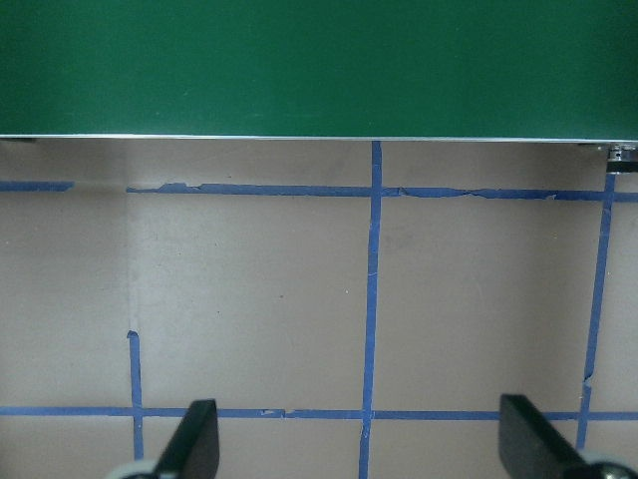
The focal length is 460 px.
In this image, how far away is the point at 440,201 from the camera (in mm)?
468

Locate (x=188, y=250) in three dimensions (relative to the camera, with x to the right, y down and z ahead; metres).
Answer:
(-0.134, 0.012, 0.471)

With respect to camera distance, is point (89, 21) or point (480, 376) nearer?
point (89, 21)

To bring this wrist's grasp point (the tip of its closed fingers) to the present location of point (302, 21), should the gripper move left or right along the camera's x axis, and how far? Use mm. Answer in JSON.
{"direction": "left", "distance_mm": 27}

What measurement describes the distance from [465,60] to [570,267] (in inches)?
9.78

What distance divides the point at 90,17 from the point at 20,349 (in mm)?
340

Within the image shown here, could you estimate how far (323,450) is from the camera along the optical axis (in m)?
0.507

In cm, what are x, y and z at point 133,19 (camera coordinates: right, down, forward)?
(-15.1, -17.6, 37.0)

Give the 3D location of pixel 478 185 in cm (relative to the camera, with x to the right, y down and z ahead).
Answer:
(15.9, -5.5, 46.7)

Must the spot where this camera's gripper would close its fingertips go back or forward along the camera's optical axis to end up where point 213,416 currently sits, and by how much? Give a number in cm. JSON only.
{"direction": "back", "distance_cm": 2.0}

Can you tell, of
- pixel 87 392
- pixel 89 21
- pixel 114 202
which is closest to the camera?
pixel 89 21

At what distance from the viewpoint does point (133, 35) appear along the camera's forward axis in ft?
1.220

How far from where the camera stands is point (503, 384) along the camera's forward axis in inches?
19.66

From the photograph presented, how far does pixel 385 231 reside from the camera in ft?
1.549

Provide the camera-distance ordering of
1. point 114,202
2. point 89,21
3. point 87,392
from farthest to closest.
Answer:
point 87,392 > point 114,202 > point 89,21

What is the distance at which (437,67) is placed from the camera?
378 mm

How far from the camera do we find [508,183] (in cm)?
46.7

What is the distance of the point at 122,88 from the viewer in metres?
0.377

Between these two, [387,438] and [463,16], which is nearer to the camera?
[463,16]

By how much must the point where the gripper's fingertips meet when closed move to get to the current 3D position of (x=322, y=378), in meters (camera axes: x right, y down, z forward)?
(-0.010, 0.091, 0.334)

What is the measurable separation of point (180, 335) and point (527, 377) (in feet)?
1.222

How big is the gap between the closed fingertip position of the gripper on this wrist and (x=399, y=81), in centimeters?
29.2

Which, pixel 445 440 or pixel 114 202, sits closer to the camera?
pixel 114 202

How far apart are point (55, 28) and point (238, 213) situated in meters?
0.216

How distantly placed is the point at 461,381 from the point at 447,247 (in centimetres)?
14.7

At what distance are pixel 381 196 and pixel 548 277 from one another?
19.6cm

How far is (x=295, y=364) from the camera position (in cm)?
49.2
